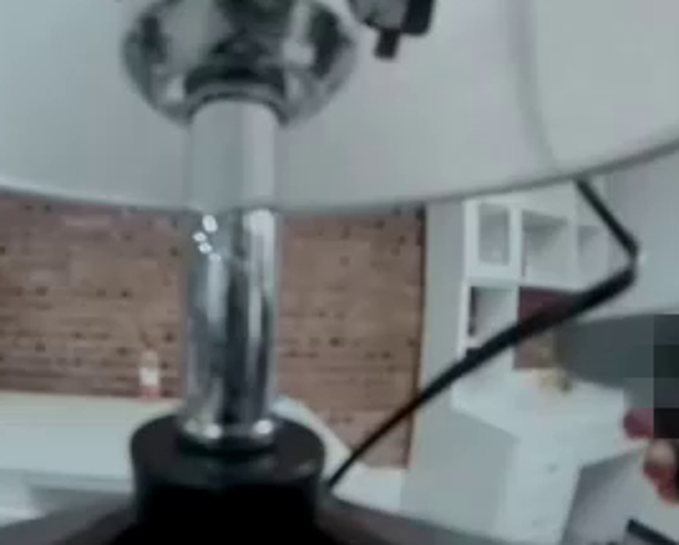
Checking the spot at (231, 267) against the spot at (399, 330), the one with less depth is the spot at (231, 267).
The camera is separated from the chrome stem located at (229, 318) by 7 cm.
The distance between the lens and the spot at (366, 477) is 164 cm.
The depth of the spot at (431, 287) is 169 cm.
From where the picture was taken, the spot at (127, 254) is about 132 cm away.
